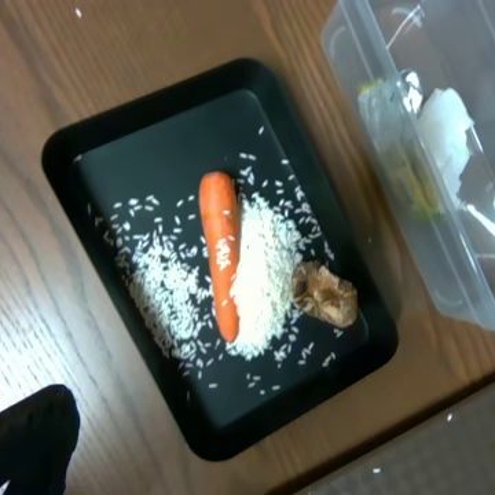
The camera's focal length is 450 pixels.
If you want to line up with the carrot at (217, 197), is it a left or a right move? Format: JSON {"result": "left"}
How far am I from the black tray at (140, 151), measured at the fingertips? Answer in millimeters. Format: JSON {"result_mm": 315}
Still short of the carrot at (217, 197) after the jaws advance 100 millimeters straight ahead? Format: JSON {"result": true}
